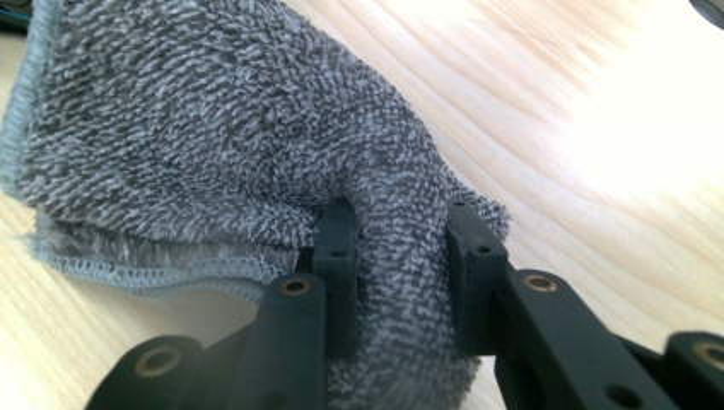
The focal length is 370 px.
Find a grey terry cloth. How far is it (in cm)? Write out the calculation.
Pixel: (200, 118)
Edge pixels: (206, 286), (330, 39)
Size in pixels = √((330 - 206)² + (286 - 39)²) = 276 px
Actual size ≈ 6.2 cm
Depth = focal length × actual size / size in pixels = 370 × 6.2 / 276 = 8.3 cm
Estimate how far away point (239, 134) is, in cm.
7.8
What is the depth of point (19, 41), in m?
0.133
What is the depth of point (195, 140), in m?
0.077
